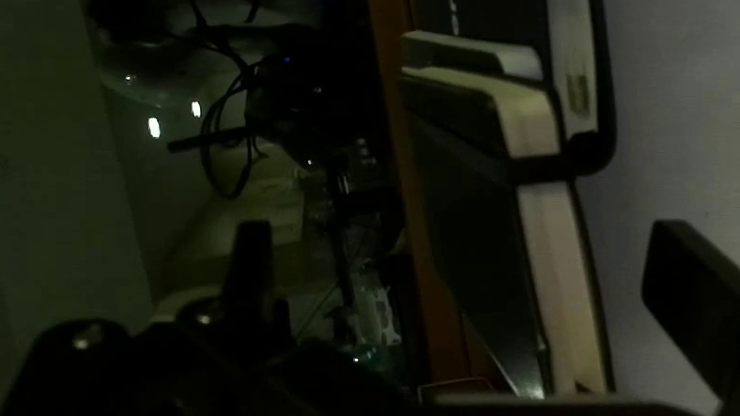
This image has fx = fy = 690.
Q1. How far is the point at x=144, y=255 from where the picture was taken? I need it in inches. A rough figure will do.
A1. Somewhere near 168 inches.

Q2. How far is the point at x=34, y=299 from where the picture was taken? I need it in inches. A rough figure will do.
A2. Somewhere near 158 inches.

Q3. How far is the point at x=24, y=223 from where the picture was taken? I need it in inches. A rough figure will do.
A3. Somewhere near 156 inches.

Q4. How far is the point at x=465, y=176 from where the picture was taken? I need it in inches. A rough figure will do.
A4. Somewhere near 8 inches.

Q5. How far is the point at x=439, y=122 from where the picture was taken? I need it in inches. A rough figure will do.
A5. Somewhere near 8 inches.

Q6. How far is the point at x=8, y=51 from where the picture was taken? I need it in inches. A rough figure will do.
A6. Somewhere near 152 inches.

